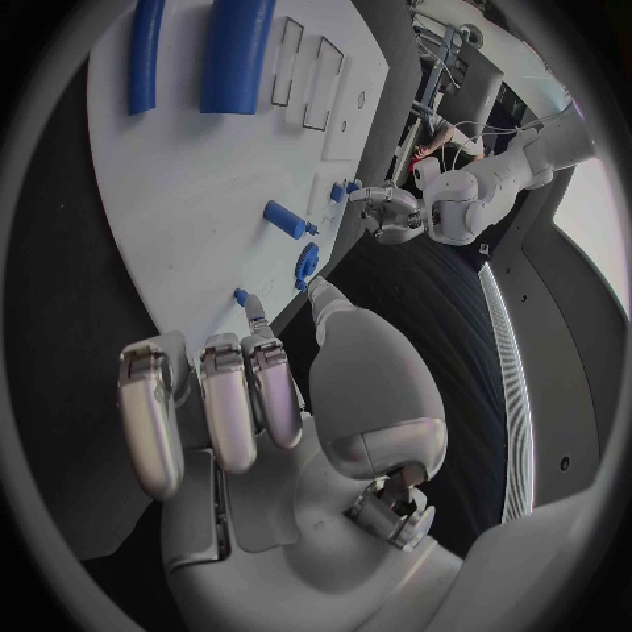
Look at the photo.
[request] Guess how far the point at 169,237 is from the lens.
A. 88 mm
B. 176 mm
C. 44 mm
[reply] A. 88 mm
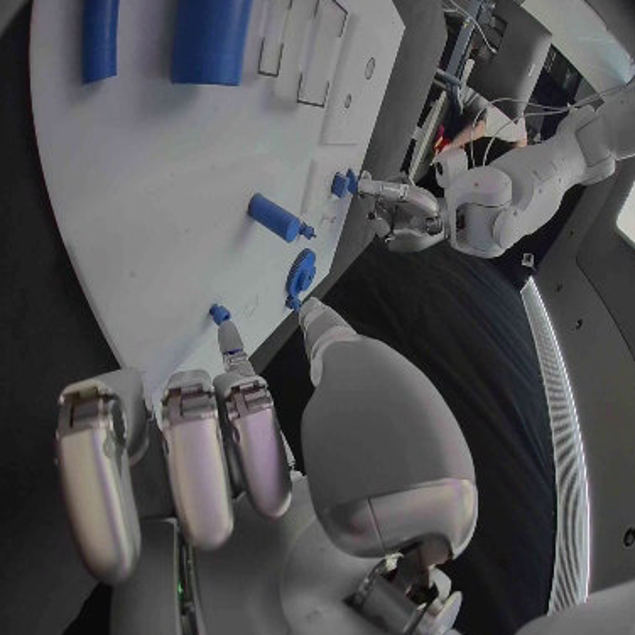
[request] Guess how far the point at 193,176 is from the lens.
A. 114 mm
B. 220 mm
C. 425 mm
[reply] A. 114 mm
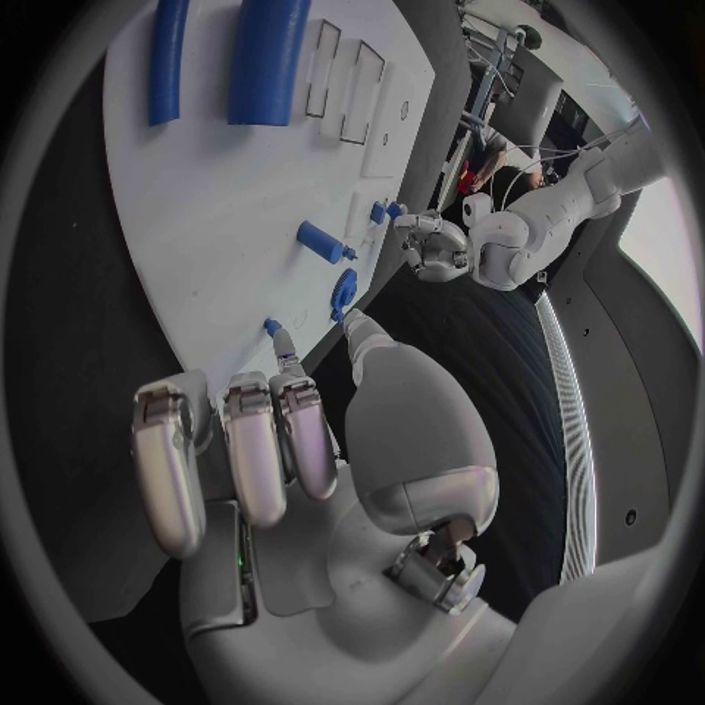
[request] Guess how far the point at 453,171 is from the lens.
A. 1208 mm
B. 645 mm
C. 344 mm
D. 184 mm
[reply] A. 1208 mm
